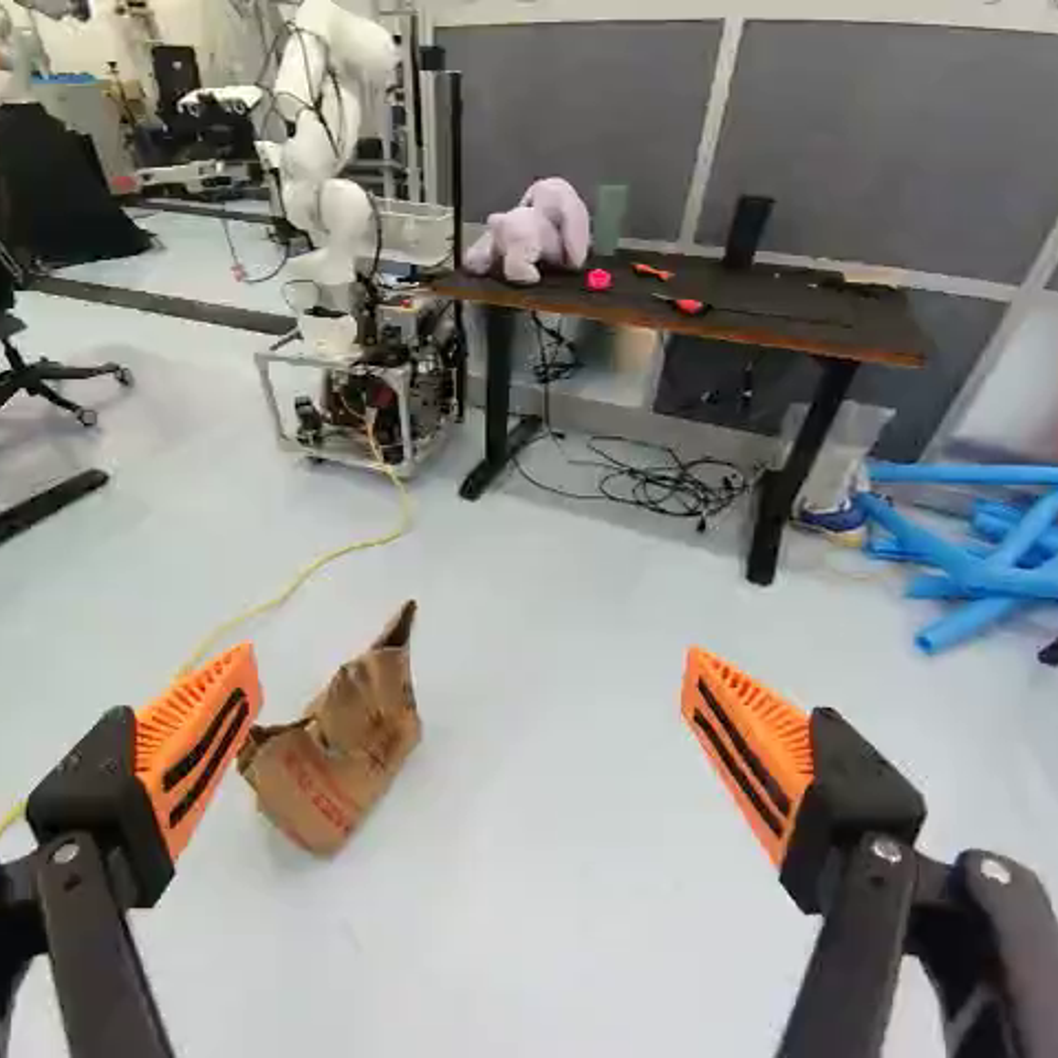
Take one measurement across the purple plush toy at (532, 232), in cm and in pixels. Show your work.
True size ≈ 31.2 cm
Endpoints: (465, 253), (588, 216)
Apparent size = √((588 - 465)² + (253 - 216)²) = 128 px
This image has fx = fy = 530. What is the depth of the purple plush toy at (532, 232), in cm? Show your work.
Depth = focal length · true size / apparent size = 530 · 31.2 / 128 = 129.2 cm
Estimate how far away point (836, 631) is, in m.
1.286
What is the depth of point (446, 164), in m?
1.693
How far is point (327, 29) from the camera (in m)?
1.117
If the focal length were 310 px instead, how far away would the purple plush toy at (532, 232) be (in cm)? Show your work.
Depth = focal length · true size / apparent size = 310 · 31.2 / 128 = 75.6 cm
